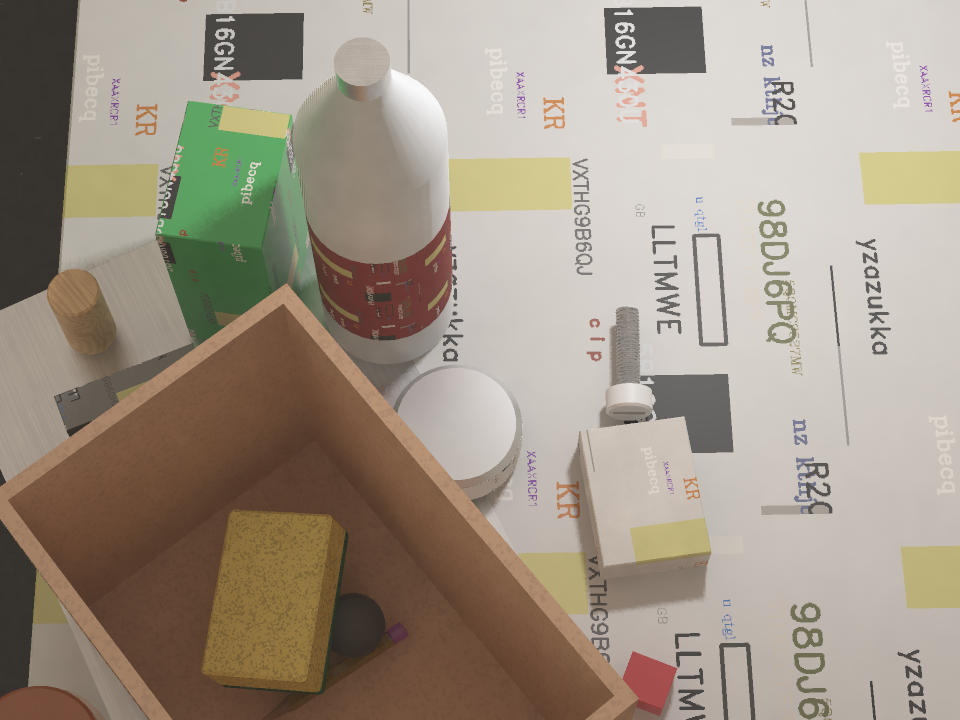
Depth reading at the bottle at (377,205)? 1.09 m
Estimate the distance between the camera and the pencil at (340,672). 1.21 m
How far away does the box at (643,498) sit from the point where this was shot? 1.24 m
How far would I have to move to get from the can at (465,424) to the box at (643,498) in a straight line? 0.12 m
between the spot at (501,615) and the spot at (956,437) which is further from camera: the spot at (956,437)
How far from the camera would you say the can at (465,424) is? 1.25 m
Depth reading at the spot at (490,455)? 1.24 m
